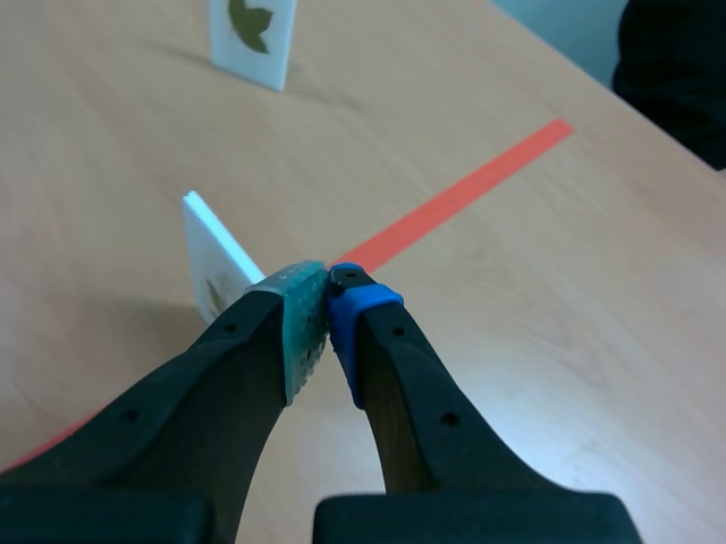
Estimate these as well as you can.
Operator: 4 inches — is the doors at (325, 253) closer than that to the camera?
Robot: not found
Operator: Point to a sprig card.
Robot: (216, 260)
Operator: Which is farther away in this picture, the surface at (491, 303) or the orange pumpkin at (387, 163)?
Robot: can't see any orange pumpkin
